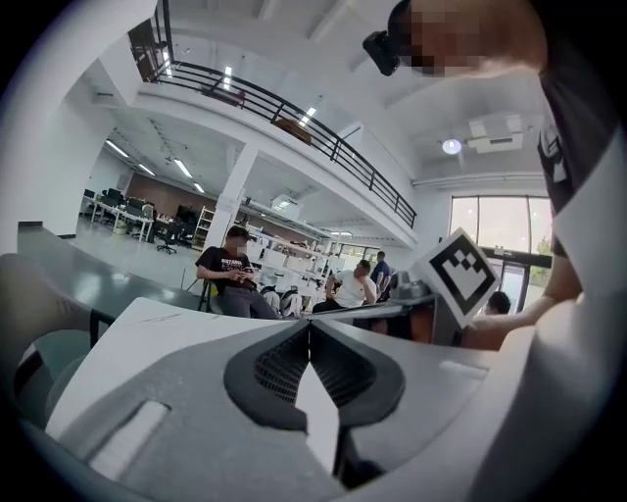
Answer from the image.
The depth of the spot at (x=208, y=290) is 1020mm.
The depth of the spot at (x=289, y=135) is 1987mm.
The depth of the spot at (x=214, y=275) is 1070mm.
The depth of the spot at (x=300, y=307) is 2499mm.
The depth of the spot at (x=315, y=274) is 2893mm.
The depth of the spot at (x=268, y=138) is 1927mm.
